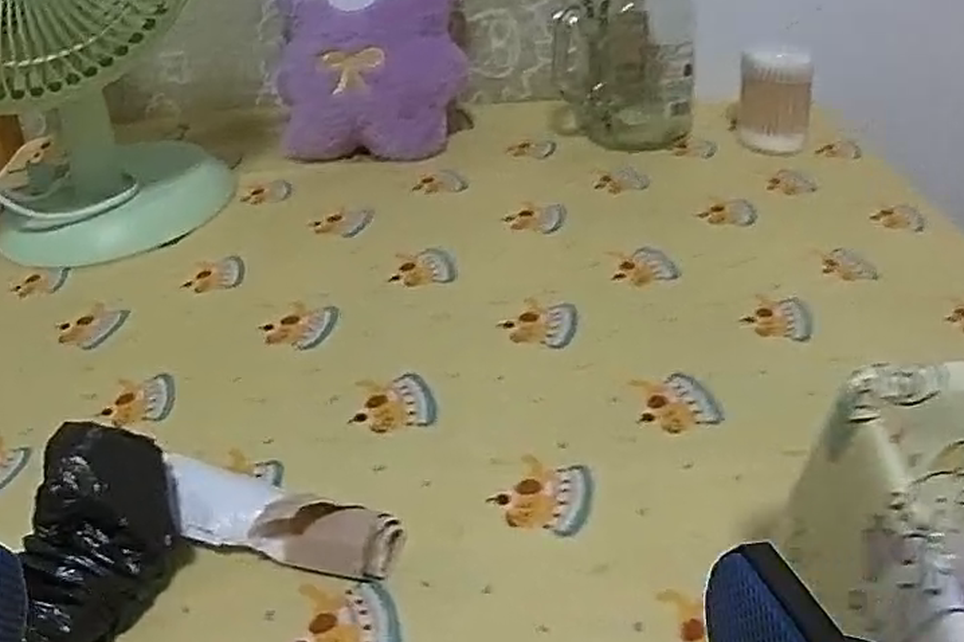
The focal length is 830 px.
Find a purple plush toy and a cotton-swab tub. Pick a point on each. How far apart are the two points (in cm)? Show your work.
Purple plush toy: pixel (367, 20), depth ≈ 54.5 cm
Cotton-swab tub: pixel (776, 94), depth ≈ 52.1 cm
Difference in the image plane ≈ 29.4 cm
Depth difference = 54.5 − 52.1 = 2.4 cm
Straight-line distance = √(difference in the image plane² + depth difference²) = √(29.4² + 2.4²) = 29.5 cm
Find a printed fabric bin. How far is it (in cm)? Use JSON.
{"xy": [880, 466], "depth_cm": 14.8}
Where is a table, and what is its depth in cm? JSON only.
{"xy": [508, 332], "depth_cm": 38.2}
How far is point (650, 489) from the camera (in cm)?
28.5
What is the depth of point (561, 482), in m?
0.295
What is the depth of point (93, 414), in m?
0.363
